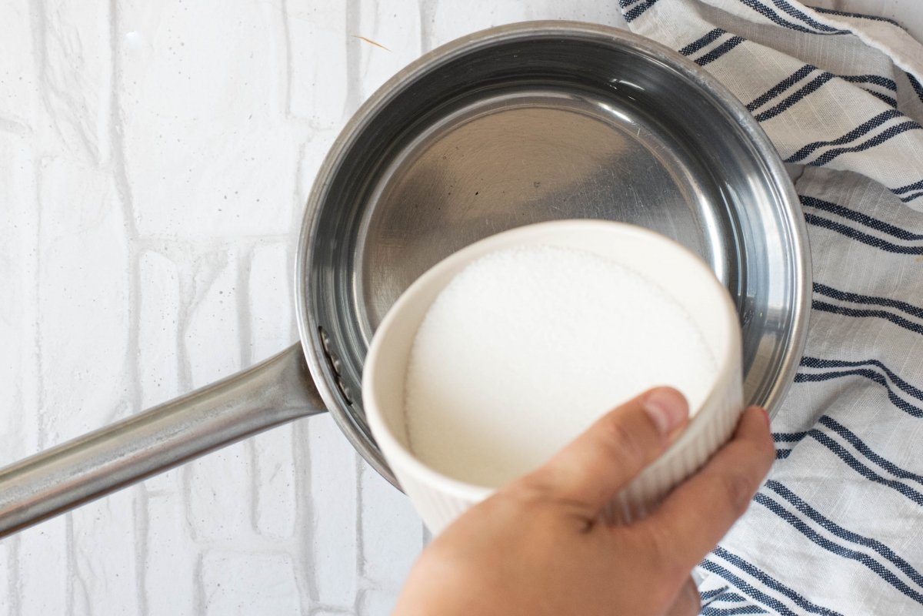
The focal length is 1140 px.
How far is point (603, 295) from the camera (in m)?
0.280
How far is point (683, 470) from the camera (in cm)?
24.1
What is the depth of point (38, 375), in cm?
42.9
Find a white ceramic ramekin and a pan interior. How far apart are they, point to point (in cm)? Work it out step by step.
White ceramic ramekin: pixel (608, 246), depth ≈ 28.4 cm
Pan interior: pixel (534, 172), depth ≈ 38.4 cm
Gap across the image ≈ 3.2 cm
Depth gap = 38.4 − 28.4 = 10.0 cm
Distance = √(gap across the image² + depth gap²) = √(3.2² + 10.0²) = 10.5 cm
